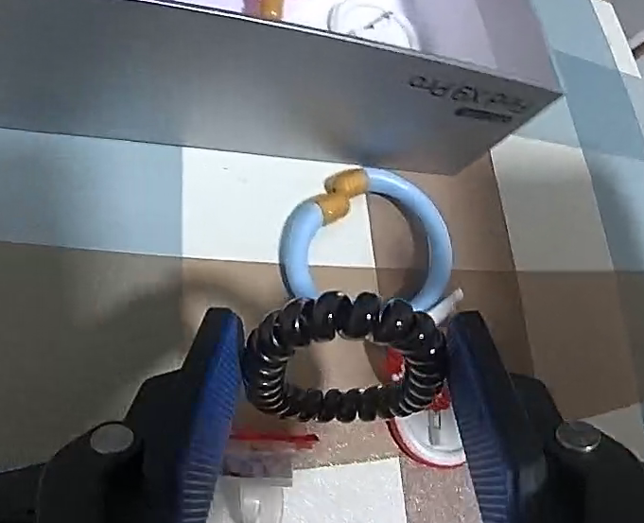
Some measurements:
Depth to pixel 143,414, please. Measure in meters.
0.088 meters.
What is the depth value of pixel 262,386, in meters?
0.127 meters.
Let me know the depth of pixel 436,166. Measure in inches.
8.2 inches.
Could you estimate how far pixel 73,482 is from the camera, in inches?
2.8 inches.
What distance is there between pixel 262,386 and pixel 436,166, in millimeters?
116 millimeters.
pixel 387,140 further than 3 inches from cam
Yes.
